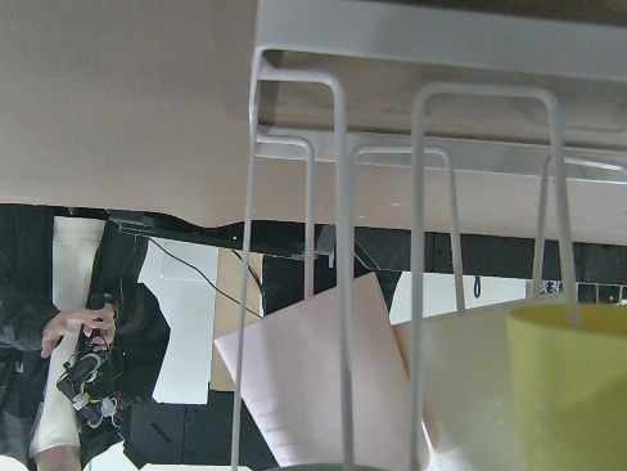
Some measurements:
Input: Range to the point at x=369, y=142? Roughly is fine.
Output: Depth: 11 inches.
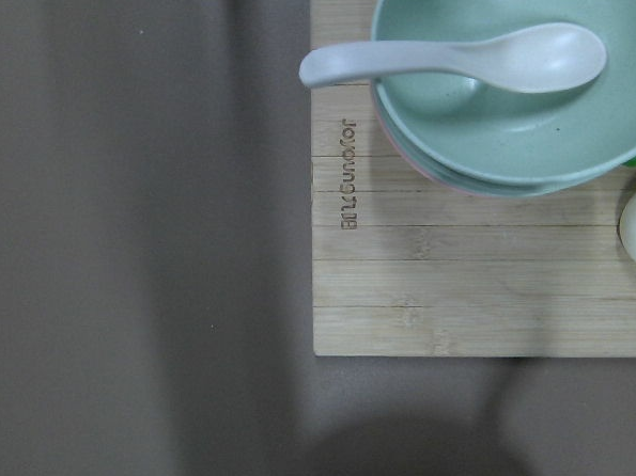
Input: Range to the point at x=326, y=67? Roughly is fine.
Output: Depth: 8 inches.
